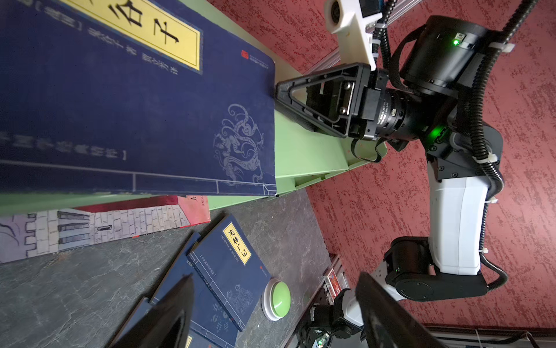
[request] what's the real distance the spot at column 68, row 334 to the spot at column 239, row 172
Answer in meters.
[reply] About 0.308 metres, straight-line.
[request] How much distance separates the camera from the spot at column 239, row 172? Answer in meters.
[reply] 0.159 metres or so.
[request] Can you tell how far the spot at column 361, row 60 is from the camera? Answer in meters.
[reply] Around 0.209 metres.
